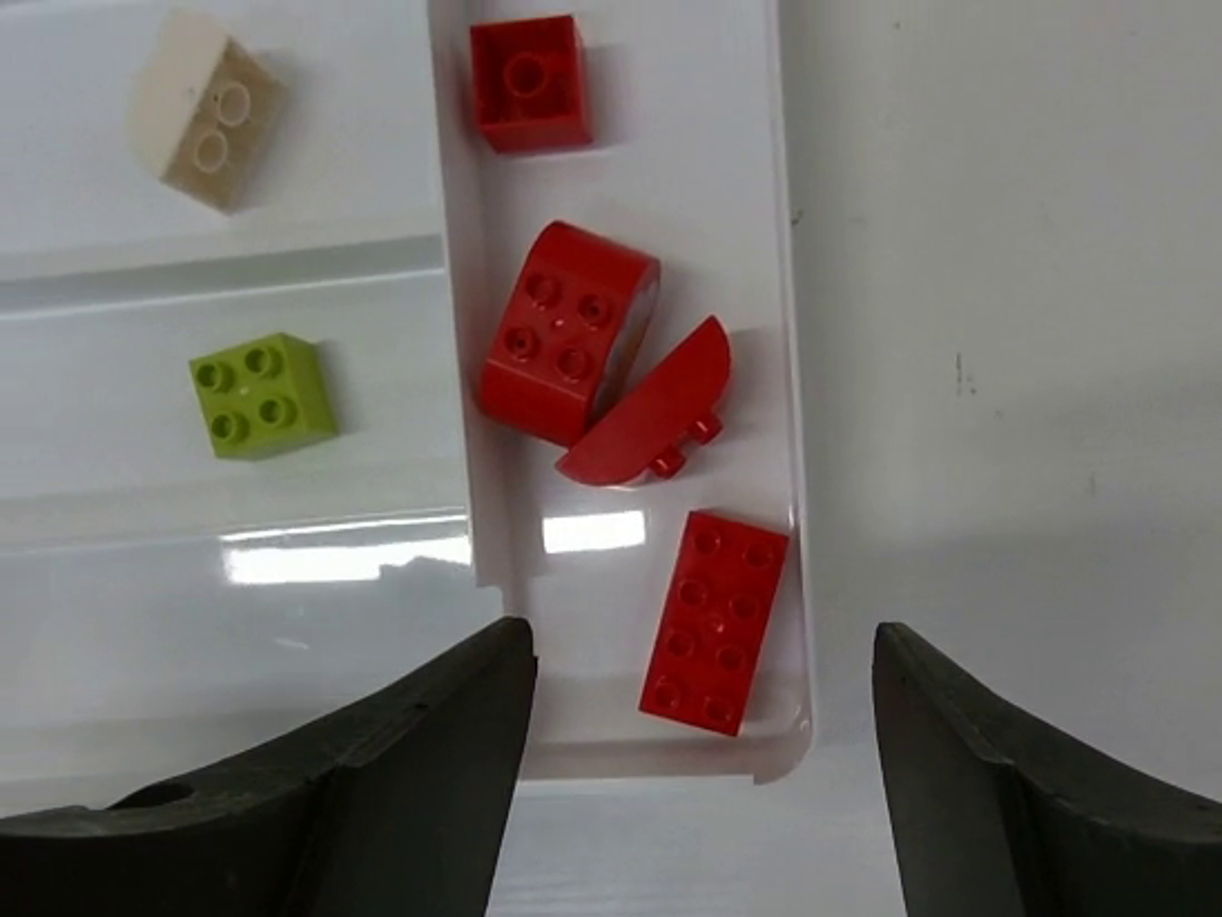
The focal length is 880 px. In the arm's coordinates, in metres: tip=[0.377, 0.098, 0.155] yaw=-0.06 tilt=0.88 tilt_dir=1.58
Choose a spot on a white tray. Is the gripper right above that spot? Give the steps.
White tray: at (195, 603)
Going straight down, the gripper lands at: (746, 597)
Offset right in the picture ~ -0.186 m
Offset up in the picture ~ -0.005 m
Picture right, in the arm's axes = (cos(yaw), sin(yaw)) = (cos(-0.06), sin(-0.06)) = (0.998, -0.060)
Picture up, in the arm's axes = (-sin(yaw), cos(yaw)) = (0.060, 0.998)
Move = offset right * picture right + offset up * picture up = -0.186 * (0.998, -0.060) + (-0.005) * (0.060, 0.998) = (-0.186, 0.006) m
Goal = tip + move = (0.377, 0.098) + (-0.186, 0.006) = (0.191, 0.104) m
Distance to move = sqrt((-0.186)**2 + 0.006**2) = 0.186 m
Lined up (within 0.02 m)? 0.186 >= 0.02, so no
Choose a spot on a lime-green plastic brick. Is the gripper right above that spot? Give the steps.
Lime-green plastic brick: at (259, 389)
Going straight down, the gripper lands at: (746, 597)
Offset right in the picture ~ -0.149 m
Offset up in the picture ~ 0.062 m
Picture right, in the arm's axes = (cos(yaw), sin(yaw)) = (cos(-0.06), sin(-0.06)) = (0.998, -0.060)
Picture up, in the arm's axes = (-sin(yaw), cos(yaw)) = (0.060, 0.998)
Move = offset right * picture right + offset up * picture up = -0.149 * (0.998, -0.060) + 0.062 * (0.060, 0.998) = (-0.145, 0.071) m
Goal = tip + move = (0.377, 0.098) + (-0.145, 0.071) = (0.232, 0.169) m
Distance to move = sqrt((-0.145)**2 + 0.071**2) = 0.161 m
Lined up (within 0.02 m)? 0.161 >= 0.02, so no
